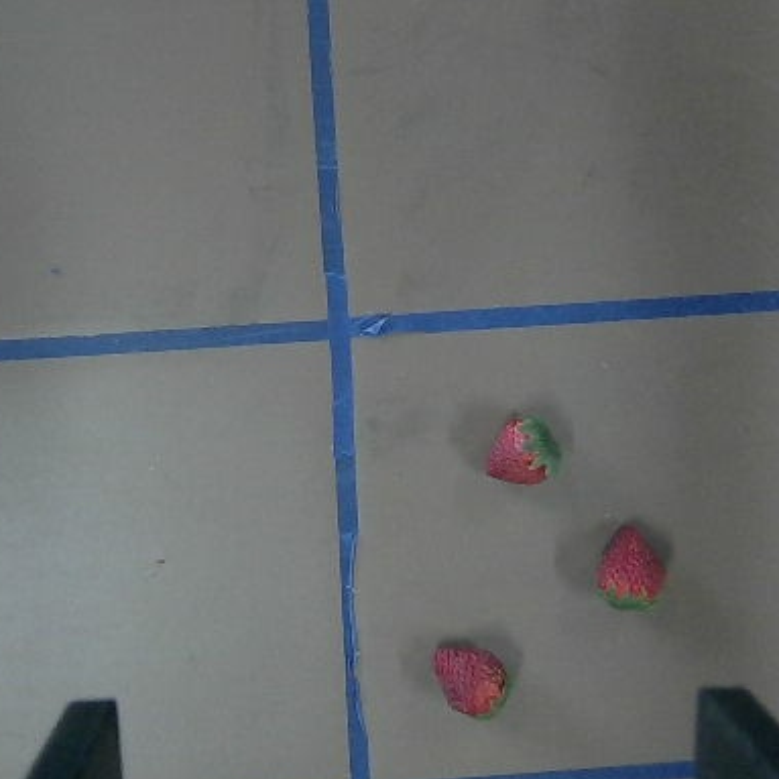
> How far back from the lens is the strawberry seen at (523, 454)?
43.4 cm
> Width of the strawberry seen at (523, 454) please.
3.2 cm
